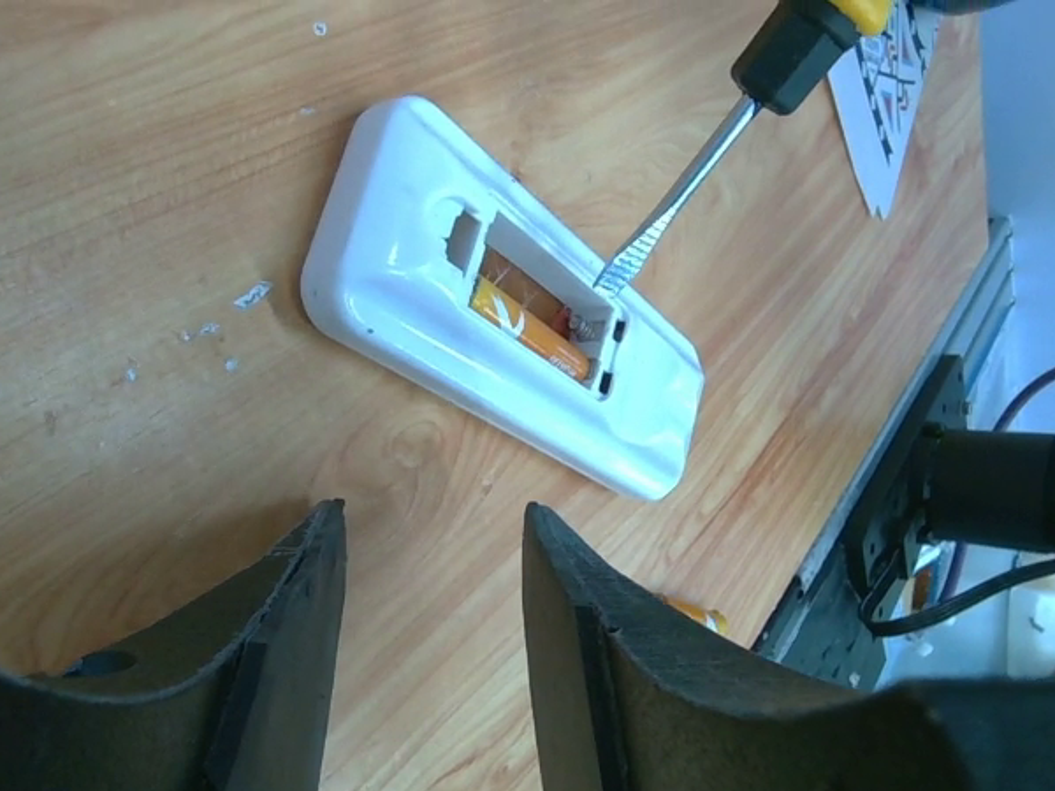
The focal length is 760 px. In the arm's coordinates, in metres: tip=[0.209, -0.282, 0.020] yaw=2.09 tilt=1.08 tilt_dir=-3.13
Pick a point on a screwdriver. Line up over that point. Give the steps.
Screwdriver: at (809, 39)
Going straight down, the gripper lands at: (375, 509)
Gap right in the image ≈ 0.028 m
Gap up in the image ≈ 0.082 m
Image right, in the arm's axes = (cos(yaw), sin(yaw)) = (cos(2.09), sin(2.09)) = (-0.496, 0.868)
Image up, in the arm's axes = (-sin(yaw), cos(yaw)) = (-0.868, -0.496)
Move = gap right × image right + gap up × image up = 0.028 × (-0.496, 0.868) + 0.082 × (-0.868, -0.496) = (-0.085, -0.016) m
Goal = tip + move = (0.209, -0.282) + (-0.085, -0.016) = (0.124, -0.298) m
Distance to move = √((-0.085)² + (-0.016)²) = 0.086 m
Already lined up (within 0.02 m)? 0.086 ≥ 0.02, so no
